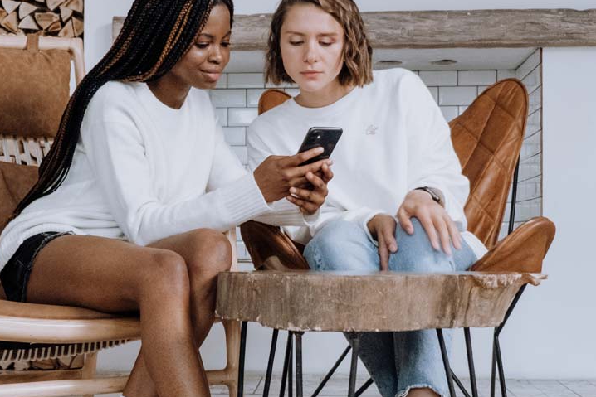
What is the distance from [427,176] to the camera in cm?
173

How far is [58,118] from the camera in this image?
217 cm

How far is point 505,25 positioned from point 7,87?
1.70 metres

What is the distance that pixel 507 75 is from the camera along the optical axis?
3.48 meters

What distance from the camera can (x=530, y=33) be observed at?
119 inches

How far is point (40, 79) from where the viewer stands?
213 centimetres

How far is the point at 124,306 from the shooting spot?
150 cm

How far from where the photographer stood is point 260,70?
11.0 feet

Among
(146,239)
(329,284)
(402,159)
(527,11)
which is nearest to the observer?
(329,284)

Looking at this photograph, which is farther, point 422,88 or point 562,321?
point 562,321

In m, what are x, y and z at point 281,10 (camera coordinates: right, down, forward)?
(-0.03, -0.38, 1.77)

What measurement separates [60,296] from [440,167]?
0.77 m

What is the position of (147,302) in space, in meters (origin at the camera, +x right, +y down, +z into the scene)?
(-0.24, 0.16, 1.37)

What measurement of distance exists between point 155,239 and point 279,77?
1.72 feet

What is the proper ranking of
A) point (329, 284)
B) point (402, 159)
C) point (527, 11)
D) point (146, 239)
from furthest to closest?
point (527, 11)
point (402, 159)
point (146, 239)
point (329, 284)

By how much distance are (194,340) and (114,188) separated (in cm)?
33

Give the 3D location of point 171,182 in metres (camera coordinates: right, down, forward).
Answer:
(-0.24, -0.03, 1.67)

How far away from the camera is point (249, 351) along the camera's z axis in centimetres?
310

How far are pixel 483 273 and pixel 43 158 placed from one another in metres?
1.11

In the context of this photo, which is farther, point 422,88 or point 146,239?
point 422,88

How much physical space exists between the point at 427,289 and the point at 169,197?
0.63 meters

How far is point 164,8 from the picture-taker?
164cm

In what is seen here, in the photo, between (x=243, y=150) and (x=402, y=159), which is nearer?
(x=402, y=159)
